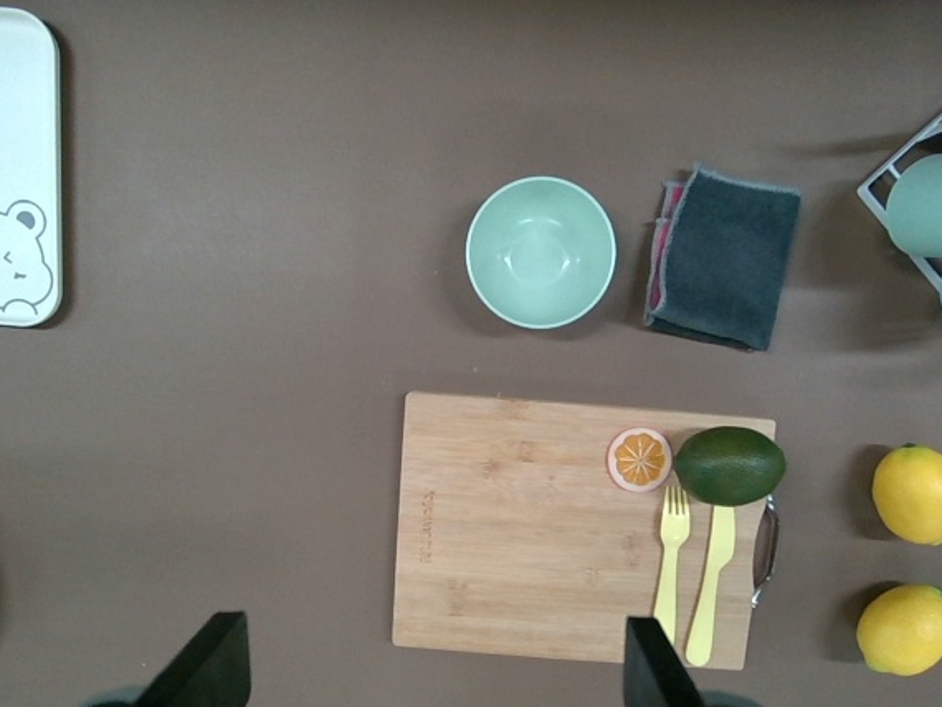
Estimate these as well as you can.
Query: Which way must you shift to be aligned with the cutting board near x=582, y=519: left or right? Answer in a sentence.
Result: Pretty sure it's right.
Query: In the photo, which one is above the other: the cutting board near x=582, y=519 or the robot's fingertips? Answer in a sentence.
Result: In the photo, the cutting board near x=582, y=519 is above the robot's fingertips.
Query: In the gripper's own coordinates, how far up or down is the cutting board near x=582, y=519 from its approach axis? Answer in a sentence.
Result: It's 0.097 metres down in the gripper's frame.
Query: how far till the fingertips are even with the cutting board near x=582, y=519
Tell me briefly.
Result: 0.407 metres.
